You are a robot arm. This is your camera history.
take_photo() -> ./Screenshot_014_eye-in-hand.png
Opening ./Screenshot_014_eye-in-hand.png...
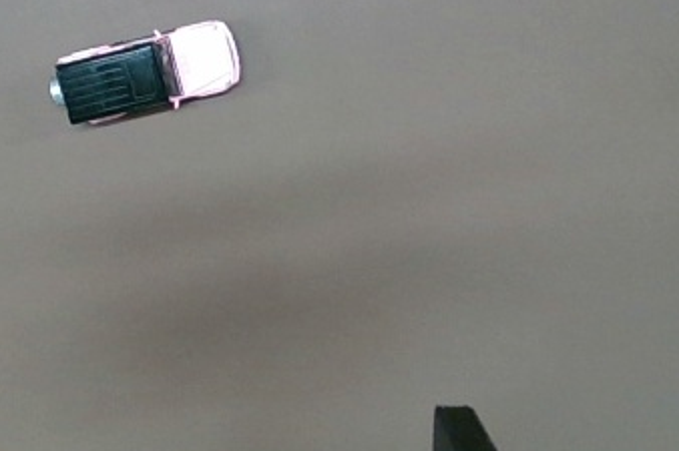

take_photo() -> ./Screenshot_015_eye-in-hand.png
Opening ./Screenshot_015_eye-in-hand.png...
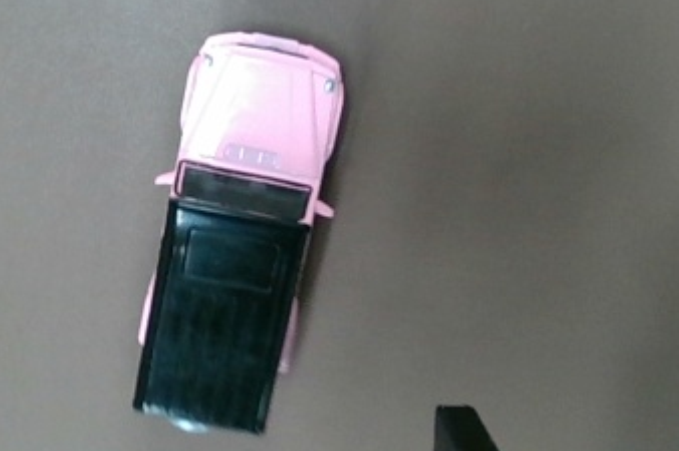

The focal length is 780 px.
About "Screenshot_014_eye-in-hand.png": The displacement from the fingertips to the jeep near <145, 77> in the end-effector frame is 6.6cm left, 6.5cm up and 38.2cm forward.
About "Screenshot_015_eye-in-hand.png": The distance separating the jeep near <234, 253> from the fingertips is 7.7cm.
